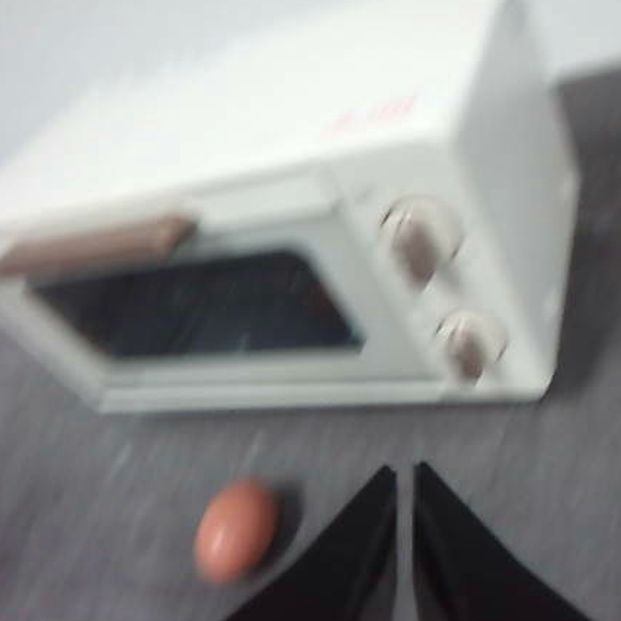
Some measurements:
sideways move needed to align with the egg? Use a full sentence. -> Taken left-right from the claw, the egg is located 9.4 cm to the left.
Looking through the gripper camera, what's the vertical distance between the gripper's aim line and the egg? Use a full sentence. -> In the gripper's frame, the egg's up/down displacement from the approach line is 17.0 cm down.
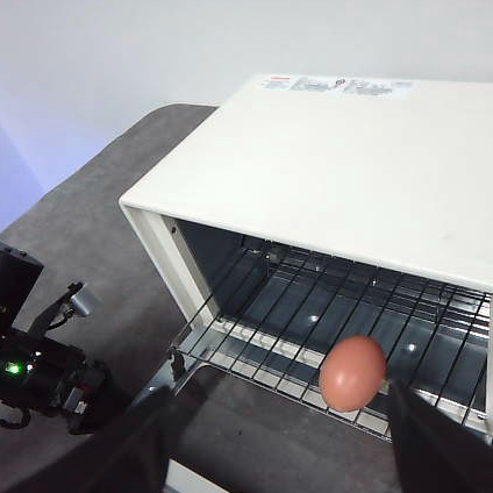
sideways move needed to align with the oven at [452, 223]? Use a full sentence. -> Taken left-right from the claw, the oven is located 10.1 cm to the right.
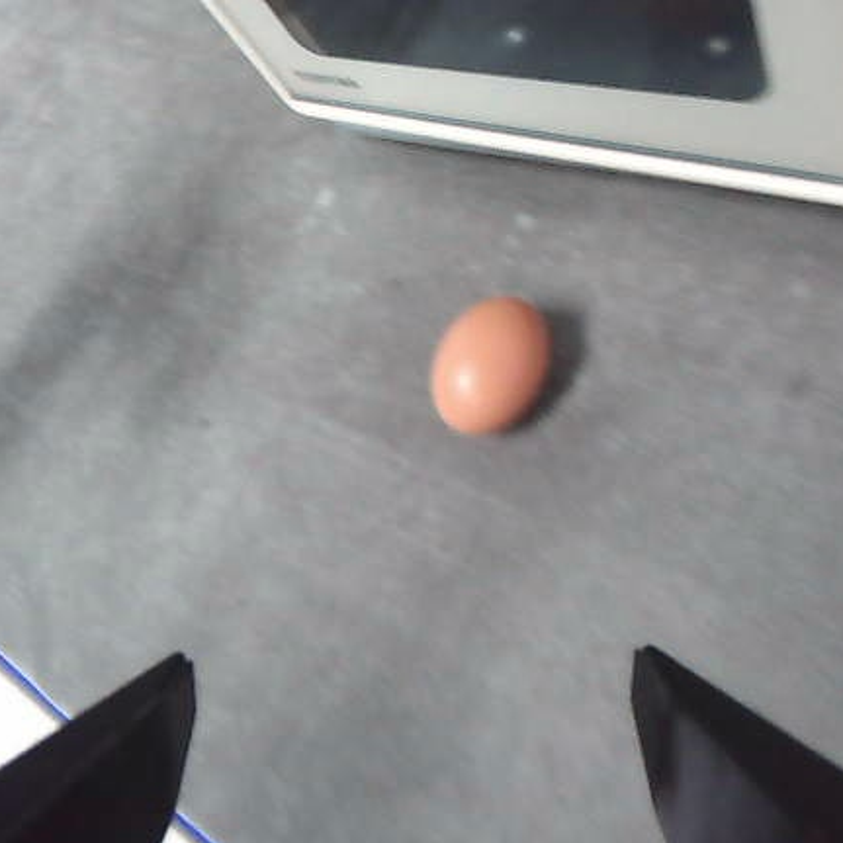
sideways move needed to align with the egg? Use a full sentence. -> Taken left-right from the claw, the egg is located 3.0 cm to the right.
